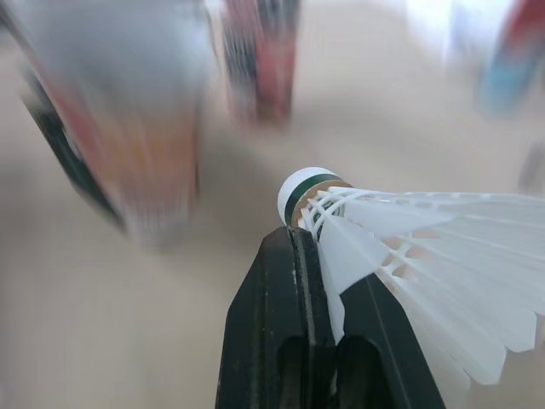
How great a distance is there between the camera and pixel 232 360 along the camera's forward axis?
0.057 metres

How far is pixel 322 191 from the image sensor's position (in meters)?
0.103

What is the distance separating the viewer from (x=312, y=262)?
2.78 inches

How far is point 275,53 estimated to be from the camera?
0.948 ft

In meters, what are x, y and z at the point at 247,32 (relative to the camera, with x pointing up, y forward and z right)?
(0.143, 0.275, -0.021)

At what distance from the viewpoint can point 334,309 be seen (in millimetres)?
62

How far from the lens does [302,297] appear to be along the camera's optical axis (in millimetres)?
63

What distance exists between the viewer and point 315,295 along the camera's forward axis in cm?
6.4

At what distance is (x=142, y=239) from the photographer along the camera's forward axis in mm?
228

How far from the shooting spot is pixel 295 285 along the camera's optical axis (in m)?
0.065
